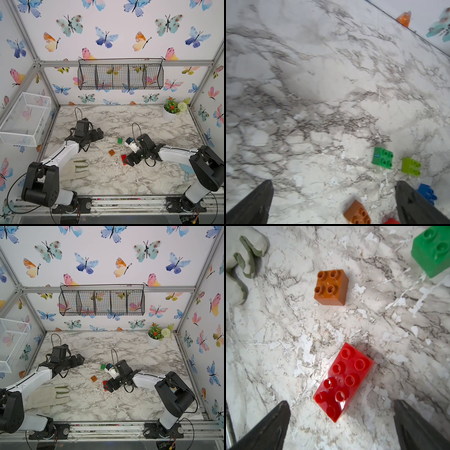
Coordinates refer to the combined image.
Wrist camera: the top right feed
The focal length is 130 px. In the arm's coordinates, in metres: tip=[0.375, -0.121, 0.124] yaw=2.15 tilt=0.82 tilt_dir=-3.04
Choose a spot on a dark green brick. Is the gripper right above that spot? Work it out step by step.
Dark green brick: pixel (382, 158)
Going straight down, the gripper lands at: (300, 165)
Error right in the image ≈ 0.152 m
Error up in the image ≈ 0.006 m
Image right, in the arm's axes = (cos(yaw), sin(yaw)) = (cos(2.15), sin(2.15)) = (-0.547, 0.837)
Image up, in the arm's axes = (-sin(yaw), cos(yaw)) = (-0.837, -0.547)
Move = error right · image right + error up · image up = 0.152 · (-0.547, 0.837) + 0.006 · (-0.837, -0.547) = (-0.088, 0.124) m
Goal = tip + move = (0.375, -0.121) + (-0.088, 0.124) = (0.287, 0.003) m
Length of the move = √((-0.088)² + 0.124²) = 0.152 m
Lined up (within 0.02 m)? 0.152 ≥ 0.02, so no
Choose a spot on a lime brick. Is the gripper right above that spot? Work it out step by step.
Lime brick: pixel (411, 166)
Going straight down, the gripper lands at: (300, 165)
Error right in the image ≈ 0.227 m
Error up in the image ≈ -0.013 m
Image right, in the arm's axes = (cos(yaw), sin(yaw)) = (cos(2.15), sin(2.15)) = (-0.547, 0.837)
Image up, in the arm's axes = (-sin(yaw), cos(yaw)) = (-0.837, -0.547)
Move = error right · image right + error up · image up = 0.227 · (-0.547, 0.837) + (-0.013) · (-0.837, -0.547) = (-0.113, 0.197) m
Goal = tip + move = (0.375, -0.121) + (-0.113, 0.197) = (0.262, 0.076) m
Length of the move = √((-0.113)² + 0.197²) = 0.227 m
Lined up (within 0.02 m)? 0.227 ≥ 0.02, so no
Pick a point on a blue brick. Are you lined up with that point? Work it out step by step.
Blue brick: pixel (428, 193)
Going straight down, the gripper lands at: (300, 165)
Error right in the image ≈ 0.274 m
Error up in the image ≈ -0.068 m
Image right, in the arm's axes = (cos(yaw), sin(yaw)) = (cos(2.15), sin(2.15)) = (-0.547, 0.837)
Image up, in the arm's axes = (-sin(yaw), cos(yaw)) = (-0.837, -0.547)
Move = error right · image right + error up · image up = 0.274 · (-0.547, 0.837) + (-0.068) · (-0.837, -0.547) = (-0.093, 0.267) m
Goal = tip + move = (0.375, -0.121) + (-0.093, 0.267) = (0.282, 0.146) m
Length of the move = √((-0.093)² + 0.267²) = 0.283 m
Lined up (within 0.02 m)? 0.283 ≥ 0.02, so no
